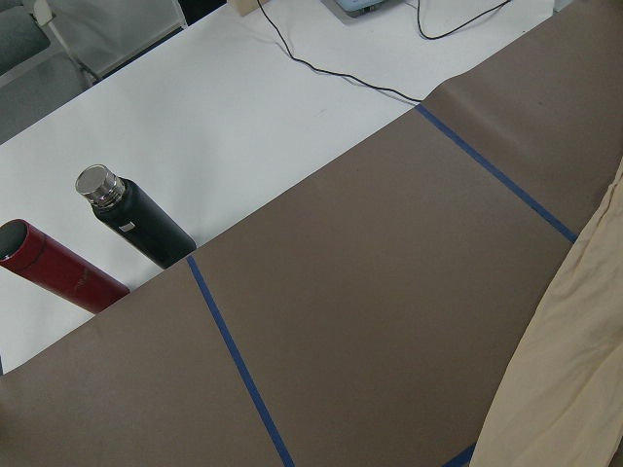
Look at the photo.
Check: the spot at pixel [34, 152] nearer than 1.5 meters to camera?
Yes.
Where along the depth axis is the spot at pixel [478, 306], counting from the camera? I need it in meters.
Approx. 0.508 meters.
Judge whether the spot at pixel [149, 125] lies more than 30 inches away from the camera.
Yes.
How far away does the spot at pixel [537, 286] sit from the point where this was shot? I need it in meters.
Approx. 0.501 meters.
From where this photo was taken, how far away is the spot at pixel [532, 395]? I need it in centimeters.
Approx. 44.8 centimeters.
